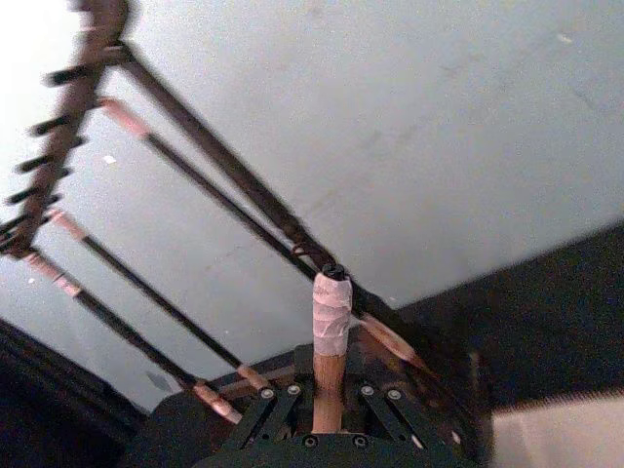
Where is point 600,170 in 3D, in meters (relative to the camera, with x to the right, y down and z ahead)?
(0.226, -0.050, 0.296)

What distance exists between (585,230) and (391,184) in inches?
6.66

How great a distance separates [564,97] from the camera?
274 millimetres

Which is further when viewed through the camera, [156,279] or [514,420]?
[156,279]

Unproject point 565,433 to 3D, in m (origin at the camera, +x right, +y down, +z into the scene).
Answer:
(0.155, 0.120, 0.229)

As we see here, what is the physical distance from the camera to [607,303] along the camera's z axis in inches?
10.57

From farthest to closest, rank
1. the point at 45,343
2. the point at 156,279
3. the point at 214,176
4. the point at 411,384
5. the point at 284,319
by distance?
the point at 45,343, the point at 156,279, the point at 284,319, the point at 214,176, the point at 411,384

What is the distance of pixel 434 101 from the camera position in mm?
304

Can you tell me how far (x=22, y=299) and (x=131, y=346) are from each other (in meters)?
0.249

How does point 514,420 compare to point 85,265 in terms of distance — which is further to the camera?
point 85,265

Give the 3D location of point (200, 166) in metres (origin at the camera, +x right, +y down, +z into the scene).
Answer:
(-0.120, -0.075, 0.421)

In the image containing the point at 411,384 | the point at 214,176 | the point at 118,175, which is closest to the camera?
the point at 411,384

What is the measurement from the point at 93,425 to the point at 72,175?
694 millimetres

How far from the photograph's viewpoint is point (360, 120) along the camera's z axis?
33.2 cm

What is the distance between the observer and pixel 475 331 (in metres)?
0.340

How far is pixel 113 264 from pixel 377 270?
26.9cm

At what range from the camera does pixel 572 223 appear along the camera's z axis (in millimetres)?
327

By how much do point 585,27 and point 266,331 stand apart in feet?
1.645

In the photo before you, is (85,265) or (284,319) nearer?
(284,319)

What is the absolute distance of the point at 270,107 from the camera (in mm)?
350

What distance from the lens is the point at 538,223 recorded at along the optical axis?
33.7 cm

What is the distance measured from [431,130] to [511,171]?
0.075m

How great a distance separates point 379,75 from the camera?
30.4 centimetres
